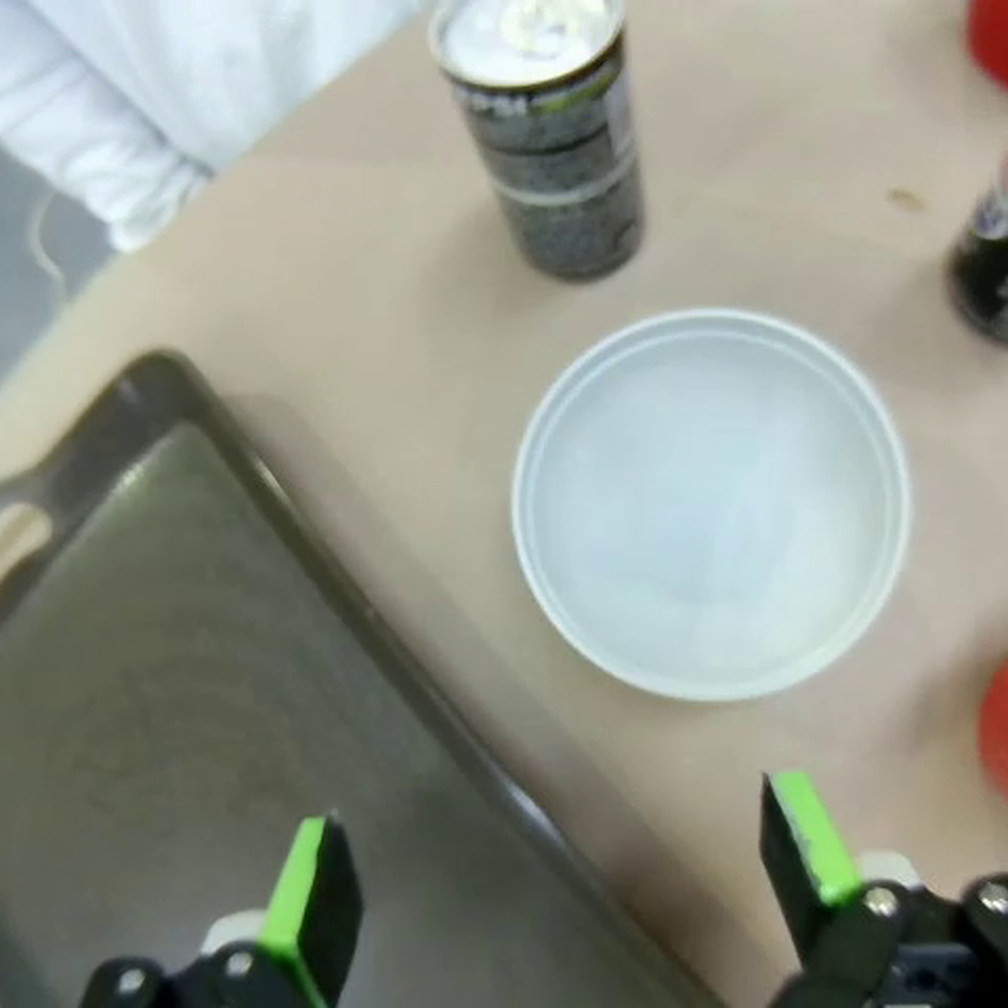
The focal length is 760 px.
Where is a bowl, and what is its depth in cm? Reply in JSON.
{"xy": [712, 502], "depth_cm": 24.6}
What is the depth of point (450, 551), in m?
0.266
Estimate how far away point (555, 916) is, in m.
0.233
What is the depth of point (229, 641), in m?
0.273
